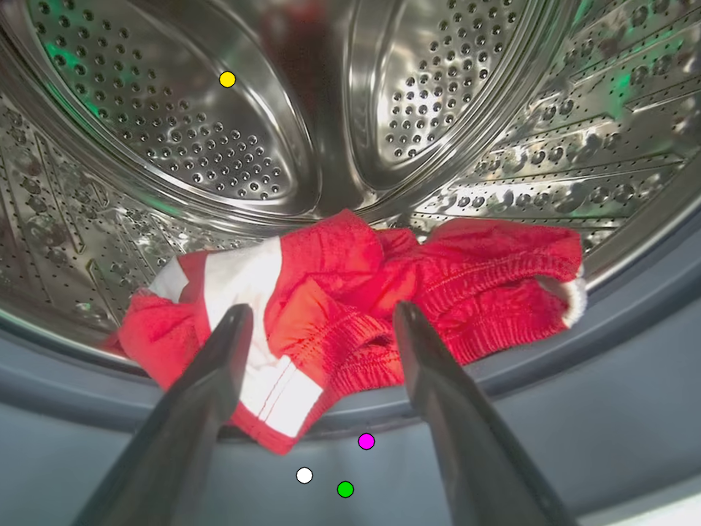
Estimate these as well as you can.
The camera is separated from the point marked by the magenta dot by 7in.
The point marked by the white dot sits 7in from the camera.
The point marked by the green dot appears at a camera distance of 7in.
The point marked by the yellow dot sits 12in from the camera.
